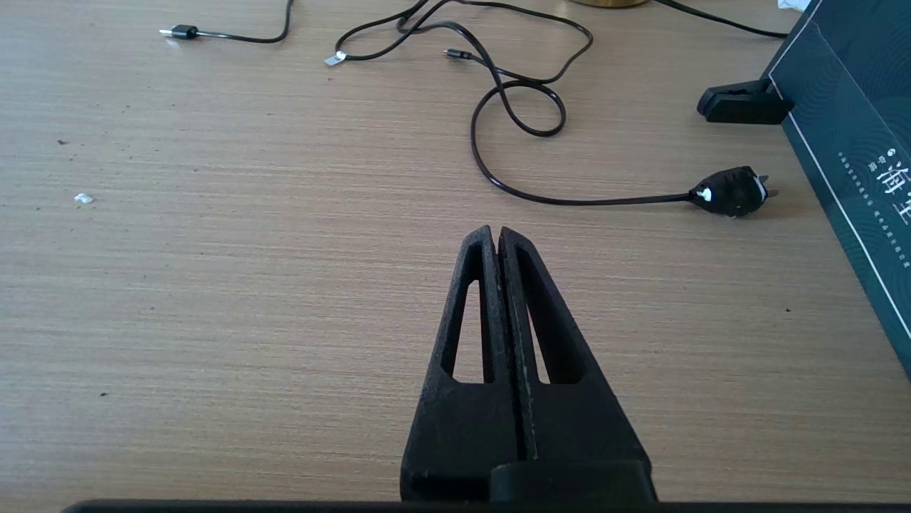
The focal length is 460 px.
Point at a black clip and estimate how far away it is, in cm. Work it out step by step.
Pixel: (744, 106)
Opposite edges: (698, 101), (790, 101)
Apparent size = 790 - 698 = 92 px
Physical size ≈ 7.6 cm
Distance from the camera = focal length × physical size / apparent size = 460 × 7.6 / 92 = 38.0 cm
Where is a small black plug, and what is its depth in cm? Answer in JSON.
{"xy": [733, 192], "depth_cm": 33.5}
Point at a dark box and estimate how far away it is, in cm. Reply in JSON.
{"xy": [854, 143], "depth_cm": 32.9}
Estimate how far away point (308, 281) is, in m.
0.30
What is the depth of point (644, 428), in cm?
26.0
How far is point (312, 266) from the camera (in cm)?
30.5
